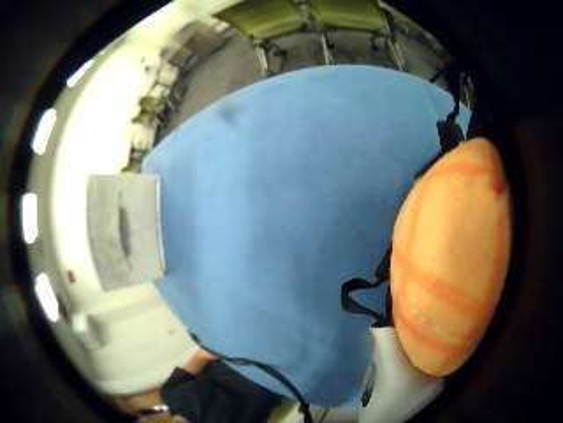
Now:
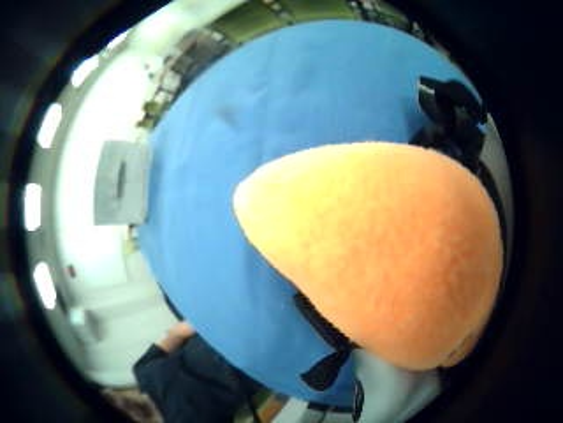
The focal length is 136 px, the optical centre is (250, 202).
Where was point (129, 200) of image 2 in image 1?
[140, 255]
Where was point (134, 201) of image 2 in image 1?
[150, 257]
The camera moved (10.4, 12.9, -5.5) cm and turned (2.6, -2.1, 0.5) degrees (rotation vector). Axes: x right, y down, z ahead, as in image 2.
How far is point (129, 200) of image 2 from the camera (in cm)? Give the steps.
In image 1: (140, 255)
Lens distortion: too large to triangulate
Depth by eye ≈ 27.5 cm
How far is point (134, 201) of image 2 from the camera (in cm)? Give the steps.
In image 1: (150, 257)
Lens distortion: too large to triangulate
Depth by eye ≈ 28.6 cm
